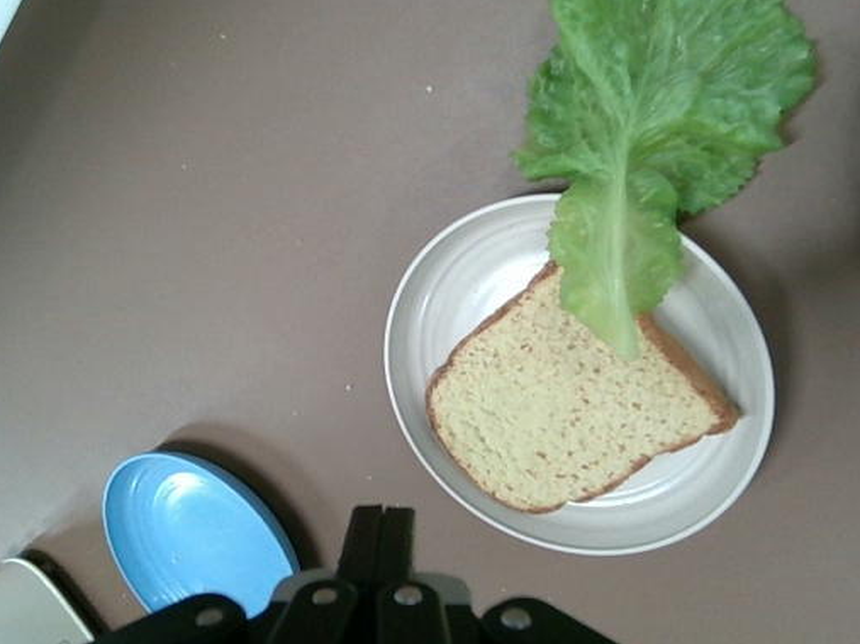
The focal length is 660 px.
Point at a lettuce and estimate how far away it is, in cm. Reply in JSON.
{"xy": [675, 68], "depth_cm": 27.9}
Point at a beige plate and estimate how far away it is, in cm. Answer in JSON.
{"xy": [487, 255], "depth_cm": 34.3}
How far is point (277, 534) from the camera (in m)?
0.480
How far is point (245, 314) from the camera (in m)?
0.451
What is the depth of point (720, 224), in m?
0.307
